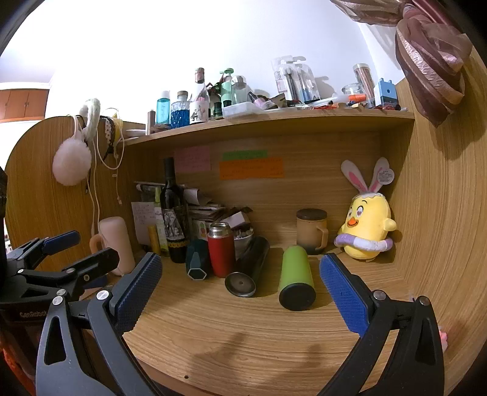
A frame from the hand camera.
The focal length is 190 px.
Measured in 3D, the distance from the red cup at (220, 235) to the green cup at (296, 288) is 20.0 cm.
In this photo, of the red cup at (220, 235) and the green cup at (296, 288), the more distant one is the red cup.
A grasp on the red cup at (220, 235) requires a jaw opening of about 5.8 cm.
